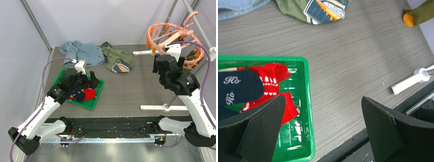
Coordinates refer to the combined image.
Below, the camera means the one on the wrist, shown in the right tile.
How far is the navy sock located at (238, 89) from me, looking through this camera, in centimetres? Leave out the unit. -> 30.4
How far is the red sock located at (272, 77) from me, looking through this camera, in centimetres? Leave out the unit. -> 31.4
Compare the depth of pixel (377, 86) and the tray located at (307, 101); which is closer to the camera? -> tray located at (307, 101)
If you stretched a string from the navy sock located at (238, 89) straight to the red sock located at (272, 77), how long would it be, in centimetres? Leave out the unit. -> 8.0
